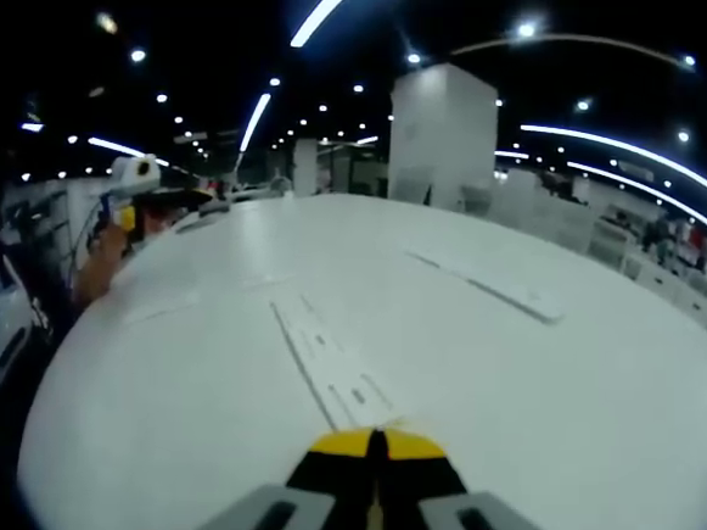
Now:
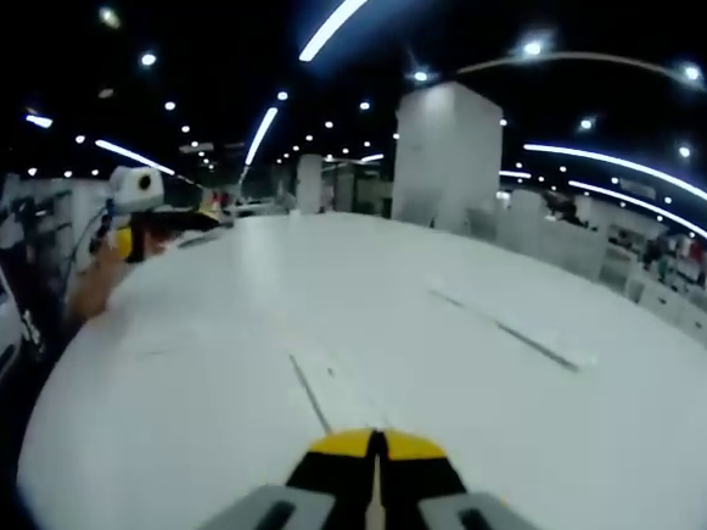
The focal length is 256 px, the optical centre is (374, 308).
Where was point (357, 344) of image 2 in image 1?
[341, 301]
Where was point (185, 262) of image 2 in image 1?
[183, 246]
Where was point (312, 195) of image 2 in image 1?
[308, 178]
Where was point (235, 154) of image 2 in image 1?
[229, 141]
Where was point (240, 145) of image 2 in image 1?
[233, 132]
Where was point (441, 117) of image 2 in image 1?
[436, 98]
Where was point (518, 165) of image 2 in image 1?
[515, 145]
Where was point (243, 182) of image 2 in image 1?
[239, 168]
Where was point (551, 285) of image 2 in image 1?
[539, 256]
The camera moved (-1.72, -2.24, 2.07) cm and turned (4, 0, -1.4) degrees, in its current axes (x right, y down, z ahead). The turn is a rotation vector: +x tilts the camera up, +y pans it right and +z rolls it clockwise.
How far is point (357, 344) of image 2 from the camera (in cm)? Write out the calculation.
Same point in image 1: (341, 301)
Lens distortion: small
Without the rotation = (341, 301) rotated by (-4, 0, 1.4) degrees = (341, 318)
Disparity in y = 318 - 344 = -26 px
Pixels from centre = 318 - 308 = 10 px
Depth = (focal length * move down - pixels from centre * move ahead) / disparity = (256 * (-2.24) - 10 * 2.07) / (-26) = (-573.44 - 20.7) / (-26) = -594.14 / (-26) = 22.9 cm
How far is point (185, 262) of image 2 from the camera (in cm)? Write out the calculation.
Same point in image 1: (183, 246)
Lens distortion: too large to triangulate
Estimated depth: about 49.6 cm
